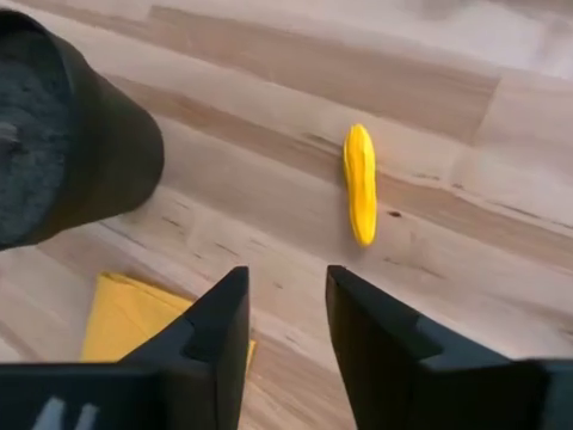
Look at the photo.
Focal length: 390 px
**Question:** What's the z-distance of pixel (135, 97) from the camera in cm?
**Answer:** Approximately 27.0 cm.

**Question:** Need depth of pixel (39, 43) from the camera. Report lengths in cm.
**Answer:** 18.8 cm from the camera.

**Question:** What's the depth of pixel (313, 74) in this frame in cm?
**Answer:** Around 23.5 cm.

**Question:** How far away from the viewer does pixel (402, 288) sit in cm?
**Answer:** The camera is 22.3 cm from pixel (402, 288).

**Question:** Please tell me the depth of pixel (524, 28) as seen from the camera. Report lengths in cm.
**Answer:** 20.5 cm from the camera.

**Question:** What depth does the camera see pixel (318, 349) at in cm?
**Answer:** Maybe 23.5 cm.

